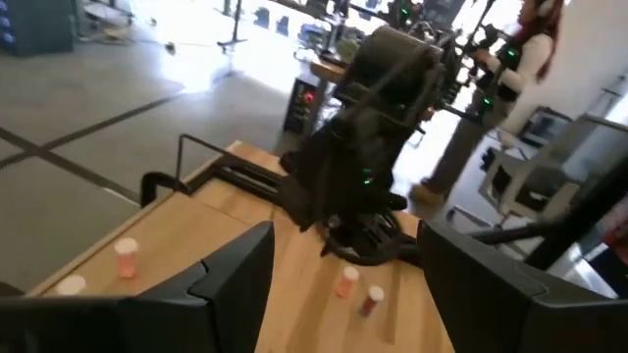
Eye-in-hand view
> The spot at (19, 196) and the spot at (121, 47): which is further from the camera?
spot at (121, 47)
> Given 0.6 m, is the spot at (114, 284) nearer the camera than that?
yes
> Could you tell me how far apart the spot at (393, 69) and the spot at (30, 138) really are (meters)? Roughly is fine.
2.4
> I need to know if the spot at (272, 134) is closer than 5.3 m to the camera.
yes
> Tell me how far into the scene the spot at (30, 138) sits, measured from the camera. (in meters) Roughly is fine.
1.9
> I'd like the distance from the camera to the spot at (306, 43). (in meters) Roughly is fine.
4.3
> How far from the camera would you say the spot at (393, 69) is (meters)? Roughly is fine.
0.3
